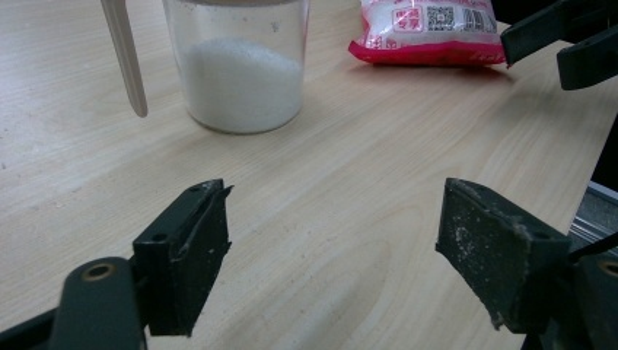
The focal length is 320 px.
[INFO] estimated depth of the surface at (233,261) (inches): 5.3
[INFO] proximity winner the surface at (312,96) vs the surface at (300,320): surface at (300,320)
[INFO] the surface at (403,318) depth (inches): 4.8
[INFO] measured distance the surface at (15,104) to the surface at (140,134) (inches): 3.5
